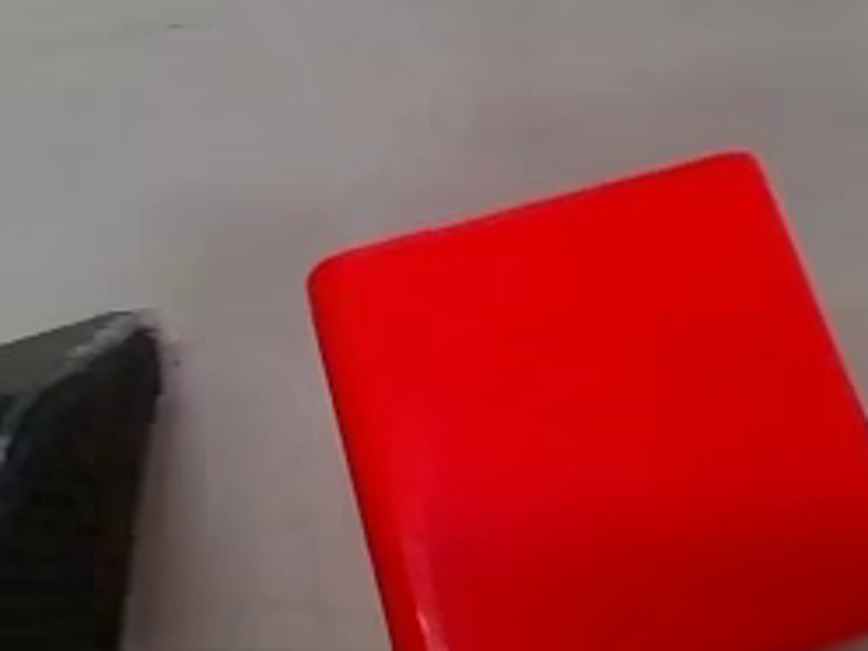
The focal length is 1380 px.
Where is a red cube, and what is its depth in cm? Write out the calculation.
Location: (621, 481)
Edge pixels: (364, 515), (852, 389)
Size in pixels = sqrt((852 - 364)^2 + (515 - 389)^2) = 504 px
True size ≈ 3.1 cm
Distance from the camera = focal length * true size / size in pixels = 1380 * 3.1 / 504 = 8.5 cm
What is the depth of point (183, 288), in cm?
11.0
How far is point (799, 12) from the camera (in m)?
0.118
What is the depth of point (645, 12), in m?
0.119
